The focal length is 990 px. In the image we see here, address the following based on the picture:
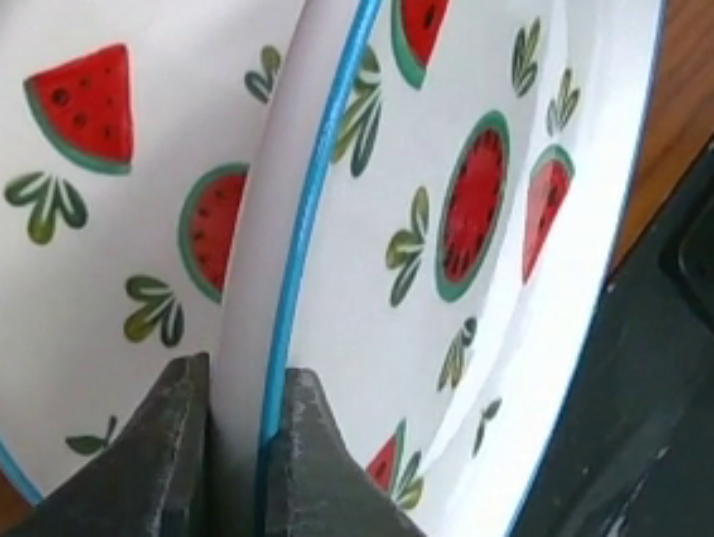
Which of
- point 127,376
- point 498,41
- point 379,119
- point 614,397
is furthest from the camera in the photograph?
point 614,397

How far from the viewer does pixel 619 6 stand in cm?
25.2

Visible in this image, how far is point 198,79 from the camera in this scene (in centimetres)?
26.4

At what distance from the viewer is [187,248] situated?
255 millimetres

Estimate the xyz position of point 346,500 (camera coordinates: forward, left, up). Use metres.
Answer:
(0.093, 0.001, -0.022)

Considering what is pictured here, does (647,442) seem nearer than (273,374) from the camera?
No

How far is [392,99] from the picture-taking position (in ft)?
0.52

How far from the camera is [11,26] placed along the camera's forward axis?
227 mm

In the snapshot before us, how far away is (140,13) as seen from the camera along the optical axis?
0.25 m

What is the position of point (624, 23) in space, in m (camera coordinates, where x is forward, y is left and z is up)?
(0.257, -0.069, 0.064)

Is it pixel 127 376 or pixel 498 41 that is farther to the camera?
pixel 127 376

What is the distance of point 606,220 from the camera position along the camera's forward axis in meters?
0.28

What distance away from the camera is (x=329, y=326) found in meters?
0.16

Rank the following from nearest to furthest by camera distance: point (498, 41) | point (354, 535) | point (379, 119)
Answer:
point (354, 535), point (379, 119), point (498, 41)

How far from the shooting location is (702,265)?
42.3 cm

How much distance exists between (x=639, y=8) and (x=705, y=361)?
212 millimetres

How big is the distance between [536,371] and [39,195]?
143mm

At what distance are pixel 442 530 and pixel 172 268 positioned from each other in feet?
0.31

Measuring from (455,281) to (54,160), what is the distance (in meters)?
0.10

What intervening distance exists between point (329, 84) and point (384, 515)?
48mm

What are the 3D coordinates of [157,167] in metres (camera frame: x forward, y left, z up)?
(0.253, 0.052, 0.026)

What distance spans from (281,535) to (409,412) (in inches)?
4.99

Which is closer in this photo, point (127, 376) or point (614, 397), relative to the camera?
point (127, 376)
